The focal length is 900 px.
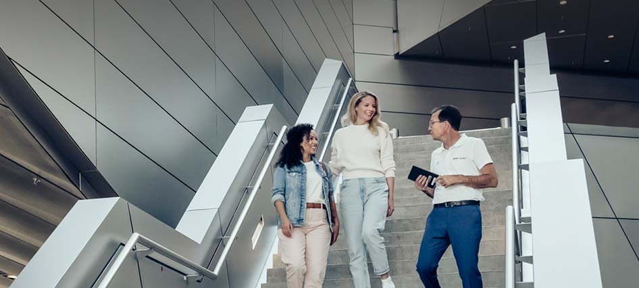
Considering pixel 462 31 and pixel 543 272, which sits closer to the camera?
pixel 543 272

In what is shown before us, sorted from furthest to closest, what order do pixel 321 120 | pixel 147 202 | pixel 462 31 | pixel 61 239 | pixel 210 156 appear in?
pixel 462 31 > pixel 321 120 > pixel 210 156 > pixel 147 202 > pixel 61 239

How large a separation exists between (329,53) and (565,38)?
493 centimetres

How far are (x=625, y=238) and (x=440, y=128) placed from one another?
6823 mm

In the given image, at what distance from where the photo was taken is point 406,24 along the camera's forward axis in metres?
19.7

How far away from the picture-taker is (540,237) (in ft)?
12.1

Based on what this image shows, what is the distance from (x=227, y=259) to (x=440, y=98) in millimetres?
13704

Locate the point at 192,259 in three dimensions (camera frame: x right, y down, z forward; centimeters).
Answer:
(-89, 81, 622)

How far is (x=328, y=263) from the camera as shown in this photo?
316 inches

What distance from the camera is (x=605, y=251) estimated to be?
12.3m

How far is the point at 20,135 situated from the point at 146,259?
1965 millimetres

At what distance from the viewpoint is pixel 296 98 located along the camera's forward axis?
47.2ft

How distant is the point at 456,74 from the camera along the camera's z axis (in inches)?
804

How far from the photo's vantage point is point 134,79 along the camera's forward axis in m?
7.71

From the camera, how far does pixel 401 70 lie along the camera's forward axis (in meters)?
20.2

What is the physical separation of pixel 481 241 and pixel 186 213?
2.56 meters

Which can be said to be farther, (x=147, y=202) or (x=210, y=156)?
(x=210, y=156)

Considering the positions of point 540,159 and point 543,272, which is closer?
point 543,272

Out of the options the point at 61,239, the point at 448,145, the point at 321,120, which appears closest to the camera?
the point at 61,239

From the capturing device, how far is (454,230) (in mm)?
6039

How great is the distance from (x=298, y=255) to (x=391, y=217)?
228 cm

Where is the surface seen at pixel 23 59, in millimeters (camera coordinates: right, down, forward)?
(-1988, -570, 5884)

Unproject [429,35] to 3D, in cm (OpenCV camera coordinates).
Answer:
(225, -224, 1898)
